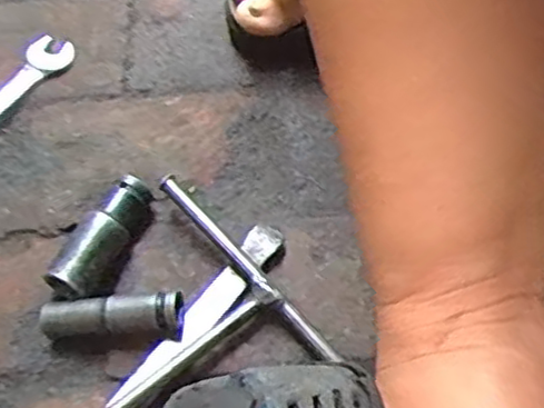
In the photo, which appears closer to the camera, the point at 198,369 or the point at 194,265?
the point at 198,369

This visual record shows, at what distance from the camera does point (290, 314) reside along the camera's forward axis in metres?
0.428

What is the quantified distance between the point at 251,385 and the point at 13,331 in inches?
12.45

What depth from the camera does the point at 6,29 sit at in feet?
1.914

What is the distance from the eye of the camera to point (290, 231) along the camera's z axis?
1.551ft

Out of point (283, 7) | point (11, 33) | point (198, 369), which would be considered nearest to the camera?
point (198, 369)

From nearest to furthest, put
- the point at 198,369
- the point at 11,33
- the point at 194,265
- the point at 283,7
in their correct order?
1. the point at 198,369
2. the point at 194,265
3. the point at 283,7
4. the point at 11,33

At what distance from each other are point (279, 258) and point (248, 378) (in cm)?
29.0

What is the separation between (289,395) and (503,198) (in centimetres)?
8.5

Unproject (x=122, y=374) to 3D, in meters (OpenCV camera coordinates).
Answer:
(-0.084, 0.095, 0.428)

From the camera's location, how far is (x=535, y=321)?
210 millimetres

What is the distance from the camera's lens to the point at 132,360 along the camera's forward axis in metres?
0.431

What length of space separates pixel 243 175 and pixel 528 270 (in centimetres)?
30.1

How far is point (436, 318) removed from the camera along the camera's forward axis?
201 millimetres

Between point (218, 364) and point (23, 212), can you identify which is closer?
point (218, 364)

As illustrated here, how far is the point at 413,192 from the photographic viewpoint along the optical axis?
0.665 ft

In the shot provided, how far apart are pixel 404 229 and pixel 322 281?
0.812 ft

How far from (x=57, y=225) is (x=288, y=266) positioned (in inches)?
6.00

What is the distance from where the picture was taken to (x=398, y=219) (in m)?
0.207

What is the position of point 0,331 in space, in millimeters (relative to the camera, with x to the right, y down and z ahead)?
(-159, 75, 448)

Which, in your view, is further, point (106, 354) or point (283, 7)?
point (283, 7)

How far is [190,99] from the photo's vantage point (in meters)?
0.531

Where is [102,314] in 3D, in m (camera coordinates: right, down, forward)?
(-0.095, 0.062, 0.430)
